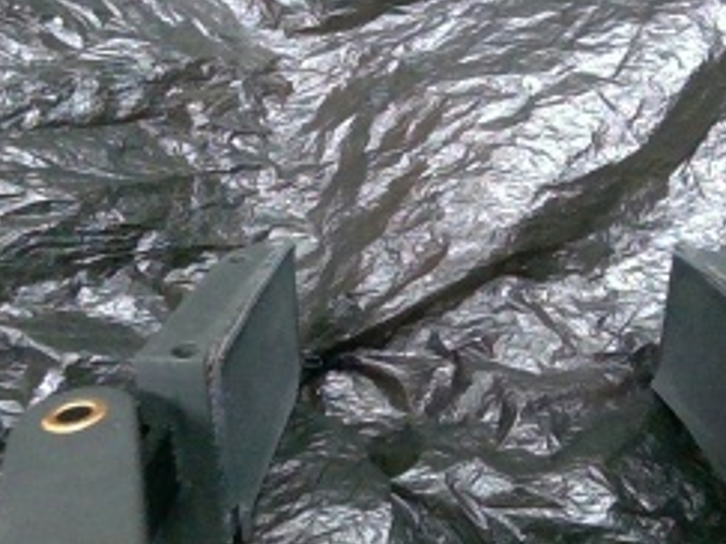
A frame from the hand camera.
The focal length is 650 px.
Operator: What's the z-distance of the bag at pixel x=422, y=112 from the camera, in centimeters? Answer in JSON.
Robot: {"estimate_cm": 13.5}
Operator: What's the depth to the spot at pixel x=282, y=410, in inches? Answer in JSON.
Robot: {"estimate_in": 3.5}
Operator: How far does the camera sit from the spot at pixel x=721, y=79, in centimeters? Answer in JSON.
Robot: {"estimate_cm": 13.1}
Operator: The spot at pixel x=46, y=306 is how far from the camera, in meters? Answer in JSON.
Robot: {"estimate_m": 0.125}
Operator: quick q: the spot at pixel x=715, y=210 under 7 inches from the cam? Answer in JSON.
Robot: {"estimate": true}
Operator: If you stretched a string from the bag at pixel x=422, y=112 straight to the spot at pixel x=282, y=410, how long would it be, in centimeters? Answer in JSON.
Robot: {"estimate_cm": 7.3}
